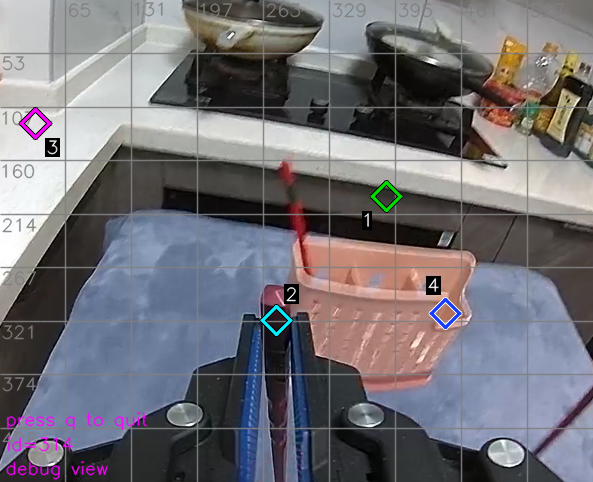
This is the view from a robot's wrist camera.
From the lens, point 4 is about 0.45 meters away.
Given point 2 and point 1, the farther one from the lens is point 1.
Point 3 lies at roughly 0.67 meters from the camera.
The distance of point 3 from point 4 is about 0.69 meters.
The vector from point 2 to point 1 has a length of 0.75 meters.
